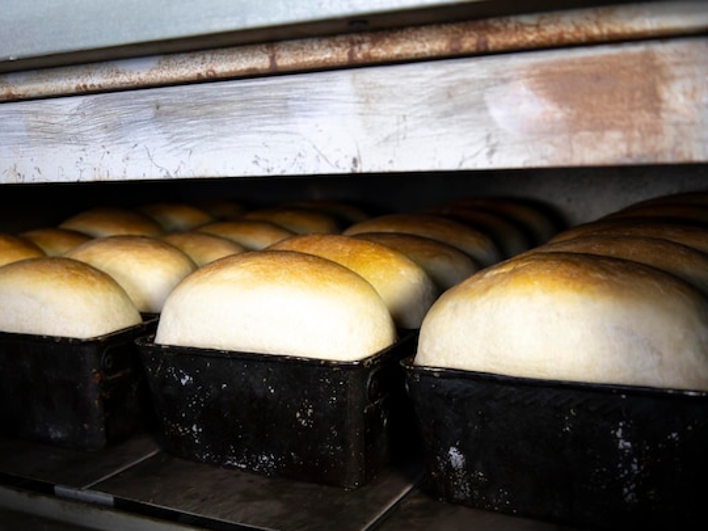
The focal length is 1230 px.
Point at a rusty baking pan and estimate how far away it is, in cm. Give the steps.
Position in the image: (281, 411)
Opposite edges: (152, 397), (412, 424)
Size in the image = sqrt((412 - 152)^2 + (424 - 397)^2) = 261 px
Physical size: about 23.6 cm
Distance from the camera = focal length * physical size / size in the image = 1230 * 23.6 / 261 = 111.2 cm
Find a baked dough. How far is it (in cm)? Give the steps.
Position in the image: (278, 308)
Opposite edges: (168, 303), (391, 316)
Size in the image = sqrt((391 - 168)^2 + (316 - 303)^2) = 223 px
Physical size: about 20.4 cm
Distance from the camera = focal length * physical size / size in the image = 1230 * 20.4 / 223 = 112.5 cm
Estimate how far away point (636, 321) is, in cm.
97.4
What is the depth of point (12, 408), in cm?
125.8
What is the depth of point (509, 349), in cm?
100.3
